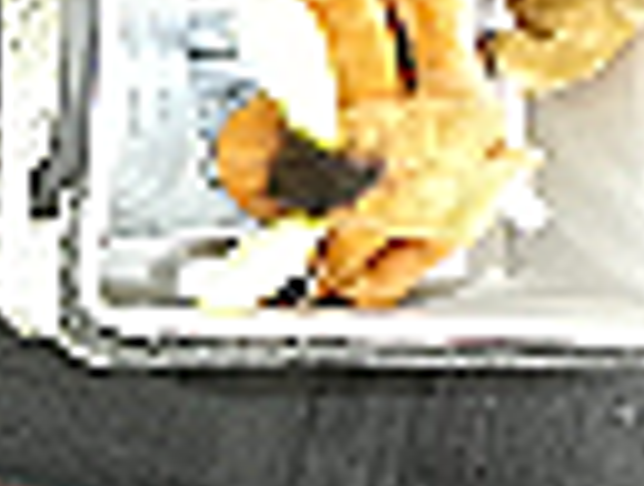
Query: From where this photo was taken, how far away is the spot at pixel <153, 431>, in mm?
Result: 559 mm
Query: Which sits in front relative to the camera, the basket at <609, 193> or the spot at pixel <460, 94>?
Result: The spot at pixel <460, 94>
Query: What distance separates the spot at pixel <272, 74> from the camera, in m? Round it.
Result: 0.38 m
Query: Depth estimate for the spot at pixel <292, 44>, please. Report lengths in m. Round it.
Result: 0.38 m
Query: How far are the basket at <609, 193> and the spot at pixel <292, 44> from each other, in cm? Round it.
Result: 28 cm
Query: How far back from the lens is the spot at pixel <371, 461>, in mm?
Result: 648 mm
